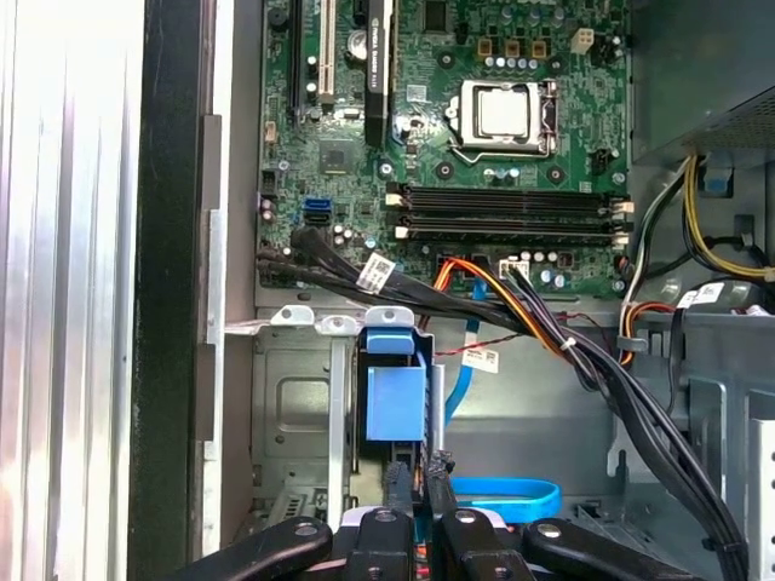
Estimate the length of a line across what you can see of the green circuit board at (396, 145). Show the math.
Physical span: about 24.4 cm
Opposite edges: (262, 144), (627, 149)
Span in pixels = sqrt((627 - 262)^2 + (149 - 144)^2) = 365 px
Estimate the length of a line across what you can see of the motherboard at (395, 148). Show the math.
Physical span: about 24.5 cm
Opposite edges: (260, 148), (626, 148)
Span in pixels = 626 - 260 = 366 px
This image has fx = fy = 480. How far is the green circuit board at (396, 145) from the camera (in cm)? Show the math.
Depth = focal length * physical span / span in pixels = 480 * 24.4 / 365 = 32.1 cm
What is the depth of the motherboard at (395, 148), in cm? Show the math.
Depth = focal length * physical span / span in pixels = 480 * 24.5 / 366 = 32.1 cm
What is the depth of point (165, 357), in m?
0.15
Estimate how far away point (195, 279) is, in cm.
15.4
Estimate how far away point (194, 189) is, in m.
0.15
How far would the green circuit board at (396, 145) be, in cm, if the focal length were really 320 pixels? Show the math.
Depth = focal length * physical span / span in pixels = 320 * 24.4 / 365 = 21.4 cm
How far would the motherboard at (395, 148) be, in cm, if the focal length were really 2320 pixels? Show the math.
Depth = focal length * physical span / span in pixels = 2320 * 24.5 / 366 = 155.3 cm
